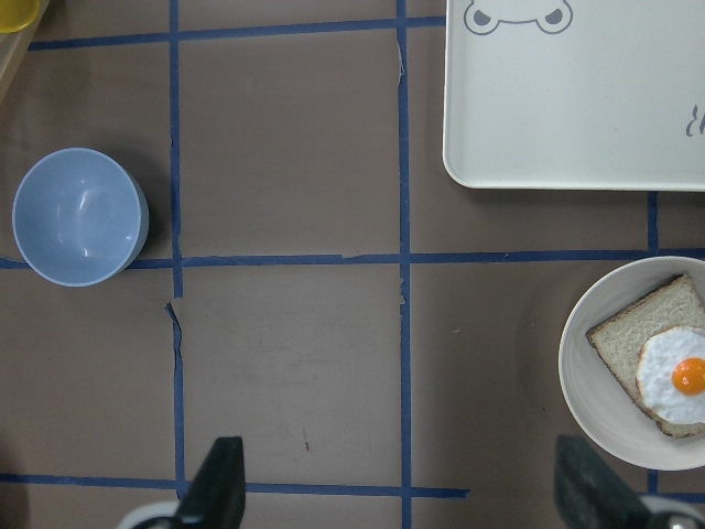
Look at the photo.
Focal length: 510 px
i need the depth for point (x=587, y=352)
[1] 191.0 centimeters
[2] 98.0 centimeters
[3] 50.3 centimeters
-> [3]
what is distance of point (x=356, y=216) to the camera
[1] 16.2 centimeters
[2] 52.3 centimeters
[3] 29.1 centimeters
-> [2]
How far back from the lens is point (x=610, y=154)?
[1] 16.5 centimeters
[2] 28.7 centimeters
[3] 49.7 centimeters
[4] 86.3 centimeters
-> [3]
So how far away from us is point (x=594, y=223) in this picture?
[1] 50.2 centimeters
[2] 33.3 centimeters
[3] 22.0 centimeters
[4] 14.6 centimeters
-> [1]
